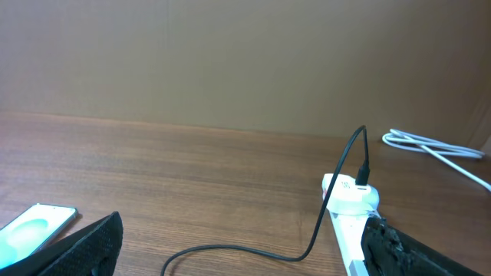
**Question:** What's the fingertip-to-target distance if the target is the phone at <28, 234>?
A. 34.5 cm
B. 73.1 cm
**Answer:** A

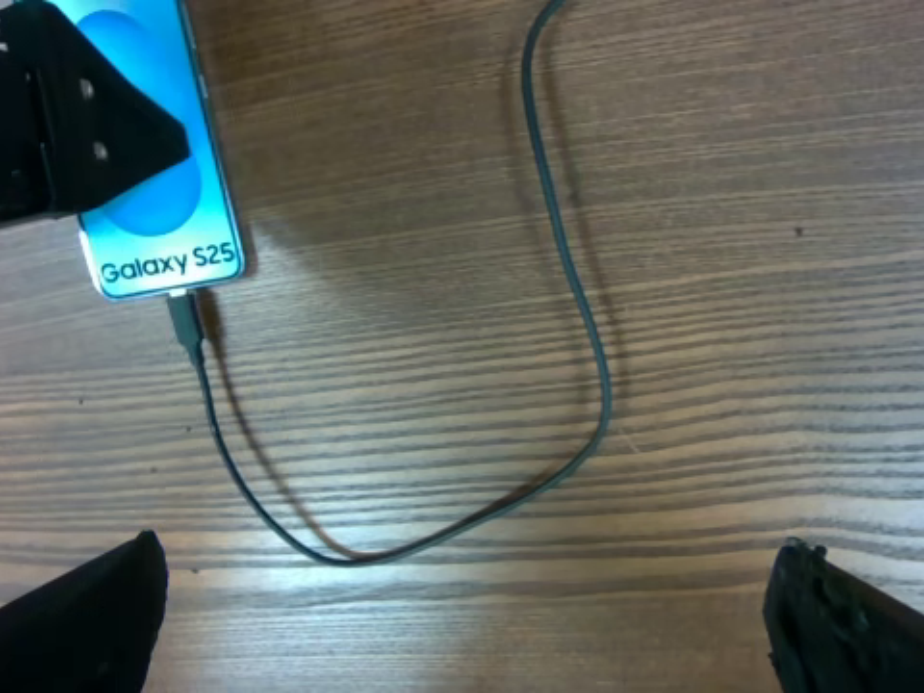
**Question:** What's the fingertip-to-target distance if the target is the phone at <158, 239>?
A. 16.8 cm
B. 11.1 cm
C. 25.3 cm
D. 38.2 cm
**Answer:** C

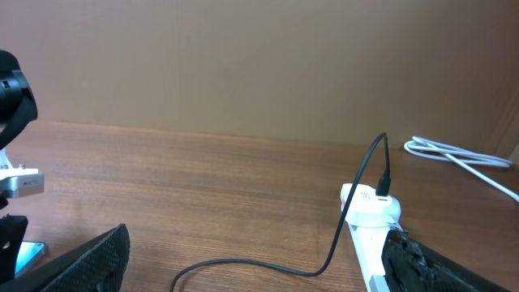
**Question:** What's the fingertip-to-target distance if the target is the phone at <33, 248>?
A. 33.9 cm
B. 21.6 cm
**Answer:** A

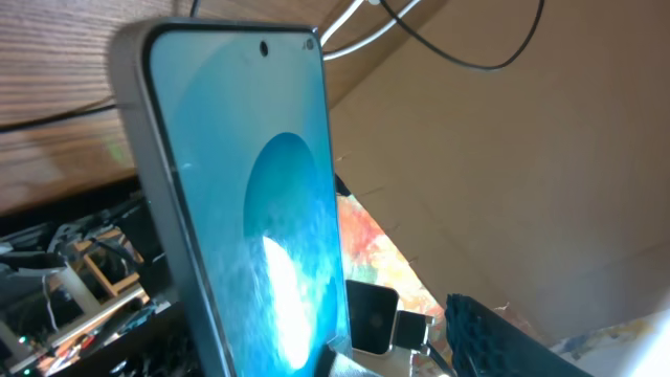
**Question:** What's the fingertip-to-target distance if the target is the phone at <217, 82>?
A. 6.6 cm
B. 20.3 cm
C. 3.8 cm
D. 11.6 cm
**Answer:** A

